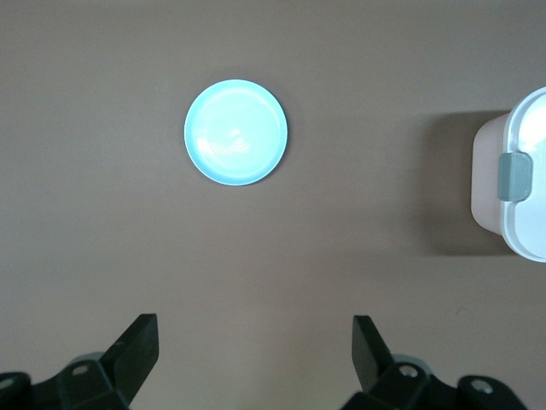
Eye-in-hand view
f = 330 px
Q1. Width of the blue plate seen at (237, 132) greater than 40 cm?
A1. No

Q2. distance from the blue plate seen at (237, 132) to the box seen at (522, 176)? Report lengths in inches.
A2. Looks like 17.3 in.

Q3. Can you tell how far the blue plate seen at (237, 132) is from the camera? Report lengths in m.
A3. Its depth is about 0.599 m.

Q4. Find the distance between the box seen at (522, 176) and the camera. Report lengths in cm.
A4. About 43.3 cm.

